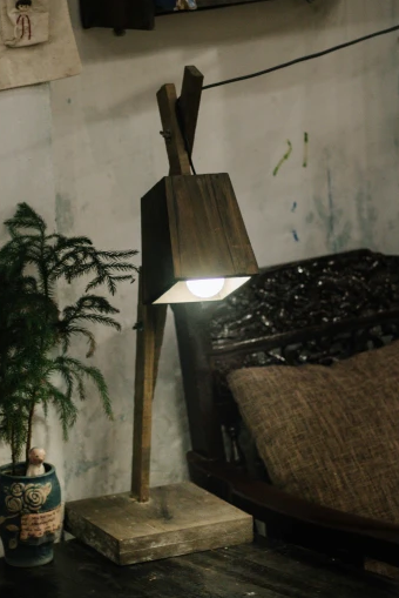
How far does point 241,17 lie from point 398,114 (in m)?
0.59

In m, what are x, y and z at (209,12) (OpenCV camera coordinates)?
(0.02, -0.70, 2.86)

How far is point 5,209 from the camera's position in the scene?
8.20ft

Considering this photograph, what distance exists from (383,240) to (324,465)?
0.86 m

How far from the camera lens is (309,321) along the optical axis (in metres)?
2.92

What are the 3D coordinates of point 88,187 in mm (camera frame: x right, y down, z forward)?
(-257, -258, 2727)

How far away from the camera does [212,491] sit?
2.71 meters

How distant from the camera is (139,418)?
2.51m

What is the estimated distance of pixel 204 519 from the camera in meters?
2.44

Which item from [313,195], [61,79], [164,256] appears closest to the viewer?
[164,256]

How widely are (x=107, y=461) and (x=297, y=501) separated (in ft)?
1.74

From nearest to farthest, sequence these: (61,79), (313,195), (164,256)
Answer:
(164,256) → (61,79) → (313,195)

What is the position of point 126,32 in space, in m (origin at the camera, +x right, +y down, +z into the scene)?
(-0.17, -0.62, 2.72)

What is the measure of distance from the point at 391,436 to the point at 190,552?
61 cm

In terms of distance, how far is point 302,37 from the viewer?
304cm

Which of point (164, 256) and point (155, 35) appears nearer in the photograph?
point (164, 256)

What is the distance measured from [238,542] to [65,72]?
1050 millimetres

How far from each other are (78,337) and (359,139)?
3.28 ft

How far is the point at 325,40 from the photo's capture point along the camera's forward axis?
3081 mm

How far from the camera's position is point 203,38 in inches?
113

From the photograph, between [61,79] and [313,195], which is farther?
[313,195]

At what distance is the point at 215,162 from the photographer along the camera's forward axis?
2.93 m
